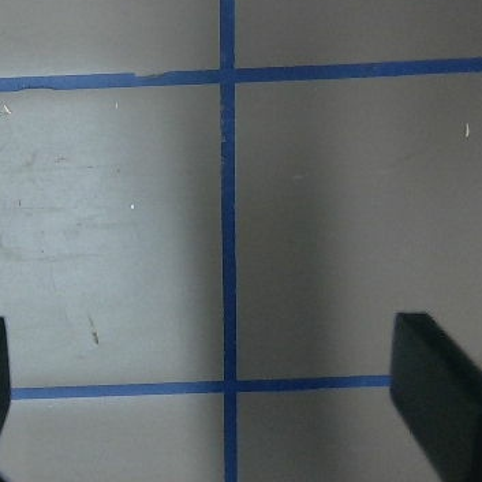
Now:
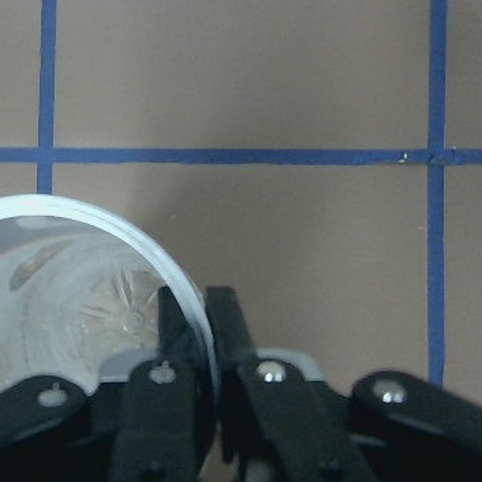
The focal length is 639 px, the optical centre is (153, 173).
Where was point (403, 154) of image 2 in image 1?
out of view
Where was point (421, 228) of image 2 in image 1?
out of view
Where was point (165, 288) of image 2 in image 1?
moved
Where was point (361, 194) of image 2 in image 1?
out of view
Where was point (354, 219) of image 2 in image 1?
out of view
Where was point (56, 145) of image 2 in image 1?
out of view
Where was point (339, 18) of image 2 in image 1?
out of view
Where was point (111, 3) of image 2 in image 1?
out of view
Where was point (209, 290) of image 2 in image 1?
moved
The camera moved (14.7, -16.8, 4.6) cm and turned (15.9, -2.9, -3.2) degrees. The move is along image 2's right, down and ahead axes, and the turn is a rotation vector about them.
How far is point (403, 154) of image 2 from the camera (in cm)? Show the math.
Match in image 1: out of view, so can't triangulate
Depth by eye ≈ 39.5 cm
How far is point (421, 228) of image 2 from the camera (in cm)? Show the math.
Match in image 1: out of view, so can't triangulate
Depth by eye ≈ 39.2 cm
